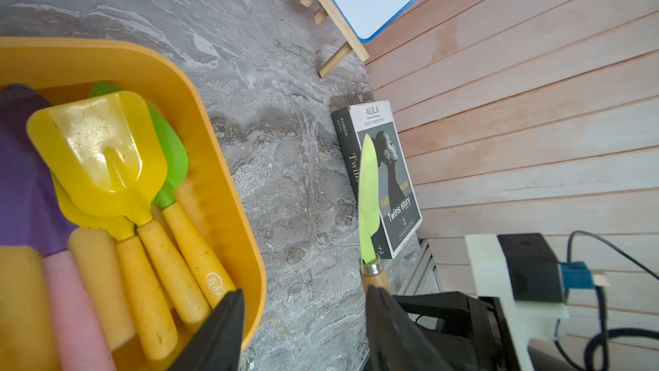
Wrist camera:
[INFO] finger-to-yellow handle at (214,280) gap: 15.9 centimeters
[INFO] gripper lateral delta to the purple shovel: Left by 19.6 centimeters
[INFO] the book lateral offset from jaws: Right by 11.3 centimeters
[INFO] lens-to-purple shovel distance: 16.4 centimeters
